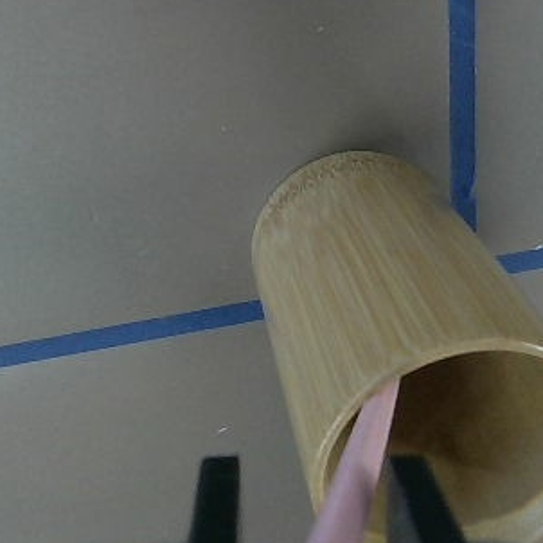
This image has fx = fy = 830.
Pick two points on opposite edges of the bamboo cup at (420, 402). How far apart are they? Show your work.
Real size ≈ 14.4 cm
Edges: (264, 209), (533, 542)
Apparent size = sqrt((533 - 264)^2 + (542 - 209)^2) = 428 px
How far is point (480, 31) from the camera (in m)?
0.303
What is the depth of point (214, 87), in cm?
30.0
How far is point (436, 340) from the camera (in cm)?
20.8
